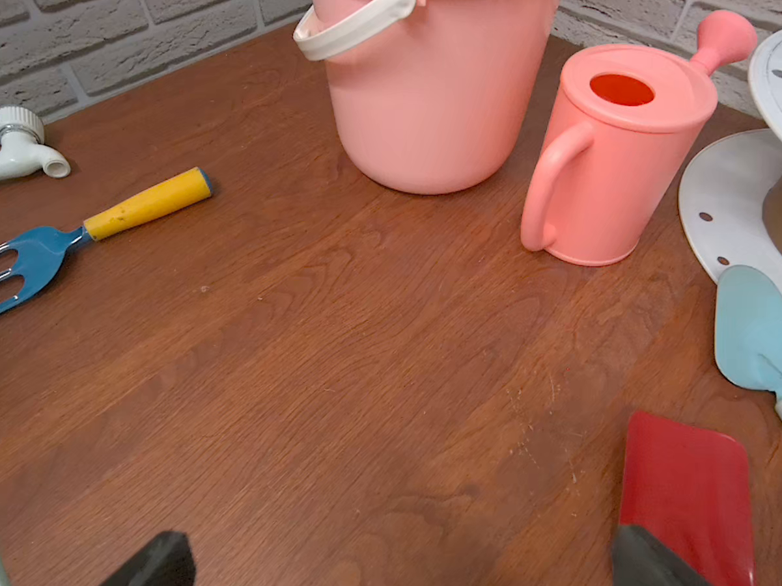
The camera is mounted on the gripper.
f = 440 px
Say someone nudges the pale teal trowel straight toward the middle of the picture. Would it slide right or left?
=> left
If you were aiming the camera, would you swing it right or left to put the pale teal trowel dead centre?
=> right
